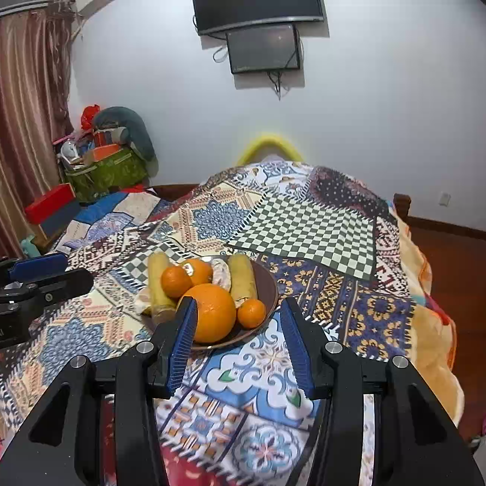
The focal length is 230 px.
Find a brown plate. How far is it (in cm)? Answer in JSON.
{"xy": [267, 291], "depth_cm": 30.8}
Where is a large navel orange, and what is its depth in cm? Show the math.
Position in the image: (215, 304)
Edges: (205, 283), (218, 340)
Size in pixels = sqrt((218 - 205)**2 + (340 - 283)**2) = 58 px
True size ~ 6.3 cm
Distance from the camera = focal length * true size / size in pixels = 230 * 6.3 / 58 = 25.0 cm
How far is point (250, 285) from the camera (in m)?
0.30
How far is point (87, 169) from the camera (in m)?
1.33
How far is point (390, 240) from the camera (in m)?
0.42
